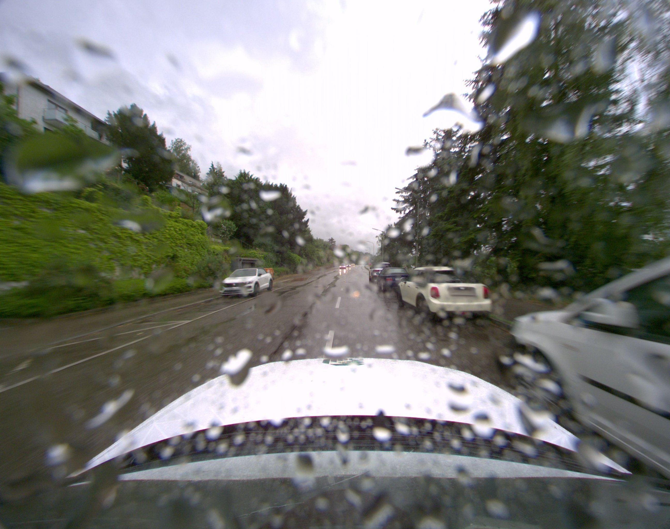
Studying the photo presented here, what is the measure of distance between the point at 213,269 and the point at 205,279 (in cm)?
78

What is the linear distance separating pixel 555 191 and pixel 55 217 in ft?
57.0

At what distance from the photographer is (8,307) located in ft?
23.3

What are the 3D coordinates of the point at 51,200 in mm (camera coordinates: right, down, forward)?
(-10294, -2198, 8961)

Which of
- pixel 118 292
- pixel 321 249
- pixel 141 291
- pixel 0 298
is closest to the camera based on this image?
pixel 0 298

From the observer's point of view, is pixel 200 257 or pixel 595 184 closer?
pixel 595 184

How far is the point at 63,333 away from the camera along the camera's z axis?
623 cm

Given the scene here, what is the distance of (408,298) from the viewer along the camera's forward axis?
7.94 metres

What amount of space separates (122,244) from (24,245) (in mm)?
3645

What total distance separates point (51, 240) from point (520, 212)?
1663cm

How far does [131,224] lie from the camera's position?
40.2 feet

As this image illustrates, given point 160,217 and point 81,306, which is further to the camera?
point 160,217

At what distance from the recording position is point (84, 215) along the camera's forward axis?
10112 millimetres

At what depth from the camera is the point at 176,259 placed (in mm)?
15489

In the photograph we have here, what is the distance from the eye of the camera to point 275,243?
3542 centimetres

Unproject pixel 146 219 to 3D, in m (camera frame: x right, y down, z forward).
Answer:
(-10.12, -2.23, 13.10)

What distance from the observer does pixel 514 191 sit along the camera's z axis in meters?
10.2

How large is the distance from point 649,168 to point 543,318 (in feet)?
20.4

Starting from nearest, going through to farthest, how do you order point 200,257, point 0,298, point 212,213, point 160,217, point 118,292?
1. point 0,298
2. point 118,292
3. point 160,217
4. point 200,257
5. point 212,213

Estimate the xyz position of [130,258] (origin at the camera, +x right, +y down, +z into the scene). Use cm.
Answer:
(-1004, -19, 1206)

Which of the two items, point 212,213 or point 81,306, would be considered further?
point 212,213

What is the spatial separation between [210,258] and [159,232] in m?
3.26

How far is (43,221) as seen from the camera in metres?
8.72
